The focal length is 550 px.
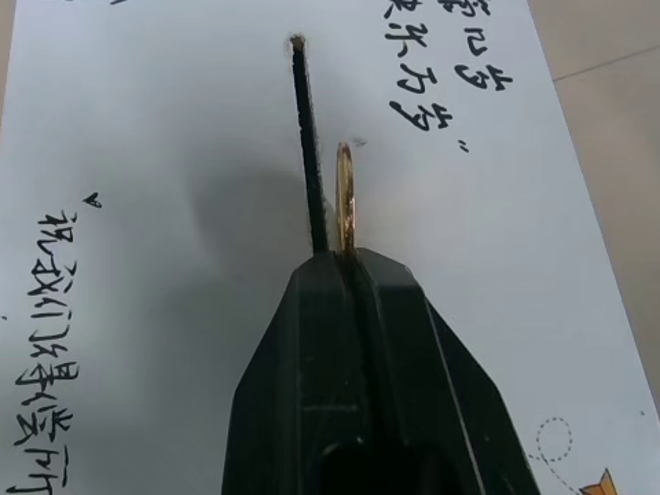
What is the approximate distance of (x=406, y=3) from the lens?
13.4 cm

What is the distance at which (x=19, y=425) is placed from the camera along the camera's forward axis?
0.300ft

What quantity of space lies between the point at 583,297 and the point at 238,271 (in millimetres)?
70

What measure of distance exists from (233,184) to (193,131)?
0.015 metres

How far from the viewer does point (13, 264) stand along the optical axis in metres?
0.101

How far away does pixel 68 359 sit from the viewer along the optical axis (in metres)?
0.096

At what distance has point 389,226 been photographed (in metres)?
0.113

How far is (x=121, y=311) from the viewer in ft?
0.330

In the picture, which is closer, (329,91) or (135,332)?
(135,332)

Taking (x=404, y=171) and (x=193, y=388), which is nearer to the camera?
(x=193, y=388)

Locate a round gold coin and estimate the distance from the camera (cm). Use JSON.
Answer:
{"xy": [344, 197], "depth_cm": 10.7}

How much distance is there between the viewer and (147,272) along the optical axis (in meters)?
0.104

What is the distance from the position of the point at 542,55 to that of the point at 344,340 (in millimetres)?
101

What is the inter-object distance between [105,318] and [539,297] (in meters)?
0.085

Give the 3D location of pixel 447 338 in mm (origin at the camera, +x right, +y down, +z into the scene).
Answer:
(15, 12, 73)

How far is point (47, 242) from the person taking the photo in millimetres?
103

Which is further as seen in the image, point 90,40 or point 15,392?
point 90,40

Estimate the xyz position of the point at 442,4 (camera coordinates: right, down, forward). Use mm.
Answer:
(27, -60, 135)
